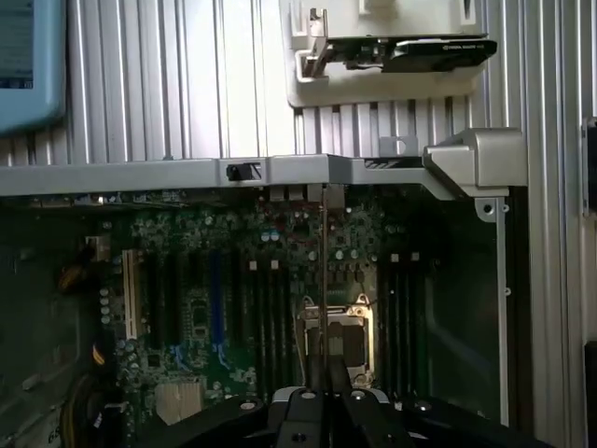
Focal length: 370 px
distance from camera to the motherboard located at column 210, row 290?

0.368 meters

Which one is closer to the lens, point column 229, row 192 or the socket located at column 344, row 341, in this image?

Point column 229, row 192

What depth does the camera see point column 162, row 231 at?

0.366 meters

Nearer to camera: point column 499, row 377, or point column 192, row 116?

Point column 499, row 377

